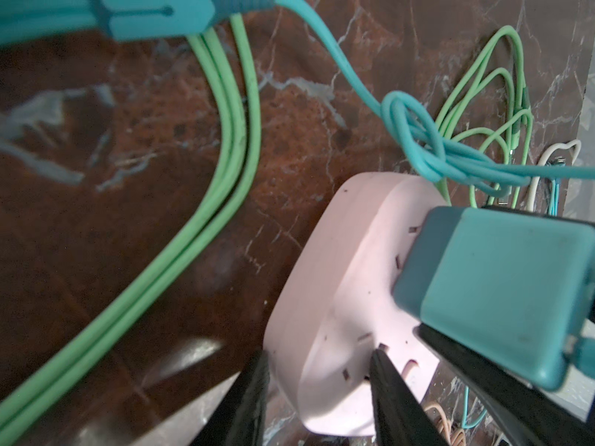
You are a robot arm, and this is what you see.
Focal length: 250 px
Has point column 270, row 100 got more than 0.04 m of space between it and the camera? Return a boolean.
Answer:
True
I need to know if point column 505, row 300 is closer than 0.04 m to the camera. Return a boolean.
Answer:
False
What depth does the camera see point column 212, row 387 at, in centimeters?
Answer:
About 9.4 cm.
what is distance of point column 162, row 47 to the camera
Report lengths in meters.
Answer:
About 0.069 m.
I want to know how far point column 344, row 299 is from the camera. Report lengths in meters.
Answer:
About 0.081 m.
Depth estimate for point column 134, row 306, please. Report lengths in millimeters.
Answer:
About 71 mm.
